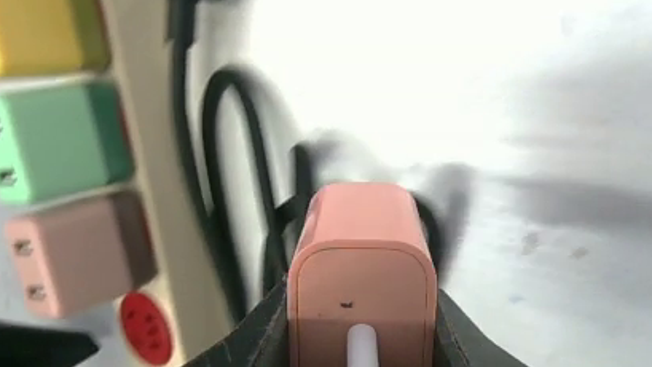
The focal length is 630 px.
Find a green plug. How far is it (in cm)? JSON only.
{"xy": [53, 141], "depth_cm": 22.7}
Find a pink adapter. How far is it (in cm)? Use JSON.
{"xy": [364, 272], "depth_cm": 11.7}
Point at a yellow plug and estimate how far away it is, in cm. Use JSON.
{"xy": [24, 13], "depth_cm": 21.6}
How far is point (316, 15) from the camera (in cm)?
22.1
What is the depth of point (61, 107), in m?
0.229
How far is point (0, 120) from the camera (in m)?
0.217
